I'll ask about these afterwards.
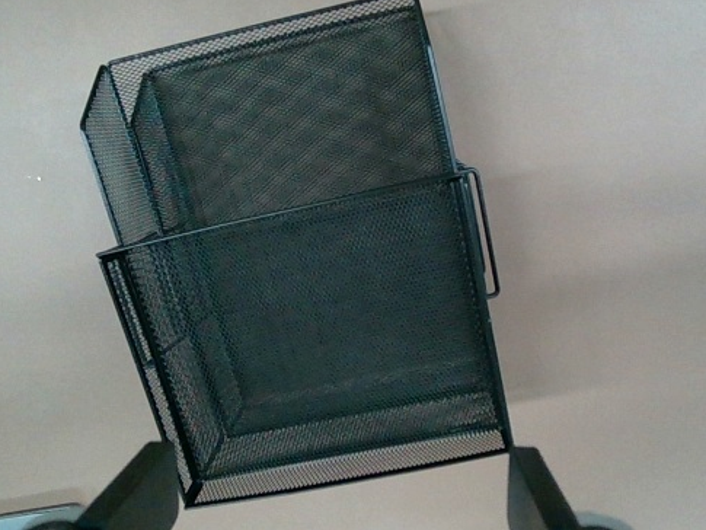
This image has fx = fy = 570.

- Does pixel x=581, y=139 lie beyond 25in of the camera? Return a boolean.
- false
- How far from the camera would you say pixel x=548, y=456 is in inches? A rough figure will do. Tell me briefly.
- I'd estimate 22in.
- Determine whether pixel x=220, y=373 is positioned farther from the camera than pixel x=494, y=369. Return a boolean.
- true
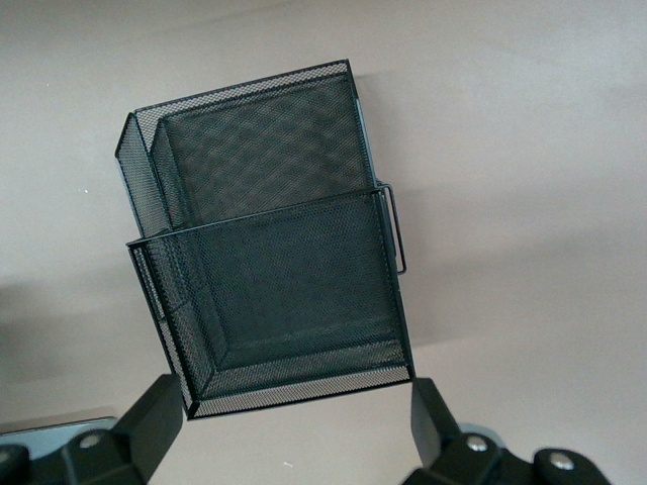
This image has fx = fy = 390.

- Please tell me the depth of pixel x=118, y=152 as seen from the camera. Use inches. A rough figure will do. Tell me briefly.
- It's about 15in away.
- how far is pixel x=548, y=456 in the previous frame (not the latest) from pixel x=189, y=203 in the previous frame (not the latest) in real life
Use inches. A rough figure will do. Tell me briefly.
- Close to 17in.
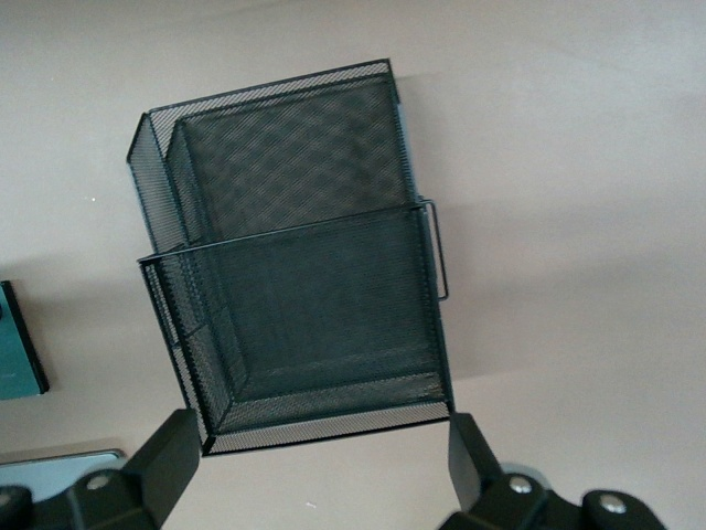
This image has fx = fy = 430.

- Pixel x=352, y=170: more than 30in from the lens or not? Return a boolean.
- false
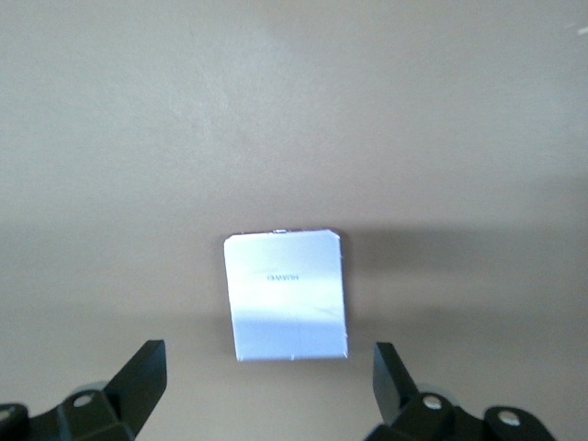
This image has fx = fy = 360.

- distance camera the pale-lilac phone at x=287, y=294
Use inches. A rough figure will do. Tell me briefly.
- Maybe 9in.
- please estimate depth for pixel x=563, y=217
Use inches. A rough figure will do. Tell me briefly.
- The camera is 9in from pixel x=563, y=217.
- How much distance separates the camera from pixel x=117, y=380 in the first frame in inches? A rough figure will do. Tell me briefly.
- Around 23in.
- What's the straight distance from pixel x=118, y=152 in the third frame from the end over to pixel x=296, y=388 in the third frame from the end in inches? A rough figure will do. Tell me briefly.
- Just about 12in.
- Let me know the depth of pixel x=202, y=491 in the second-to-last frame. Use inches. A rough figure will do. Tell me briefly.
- Approximately 23in.
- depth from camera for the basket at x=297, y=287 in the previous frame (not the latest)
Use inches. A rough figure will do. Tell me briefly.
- About 20in from the camera.
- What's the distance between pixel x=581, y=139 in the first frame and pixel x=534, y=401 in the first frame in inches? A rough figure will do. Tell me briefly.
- Estimated: 10in.
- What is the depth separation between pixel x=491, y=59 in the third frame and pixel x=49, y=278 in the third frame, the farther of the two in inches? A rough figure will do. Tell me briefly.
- Just about 3in.
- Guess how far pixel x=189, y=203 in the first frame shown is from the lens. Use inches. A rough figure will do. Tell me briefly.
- About 21in from the camera.
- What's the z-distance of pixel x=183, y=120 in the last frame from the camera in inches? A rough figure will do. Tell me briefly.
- That's 9in.
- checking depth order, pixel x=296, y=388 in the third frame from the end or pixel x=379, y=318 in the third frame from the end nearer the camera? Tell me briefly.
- It looks like pixel x=296, y=388 in the third frame from the end is nearer.
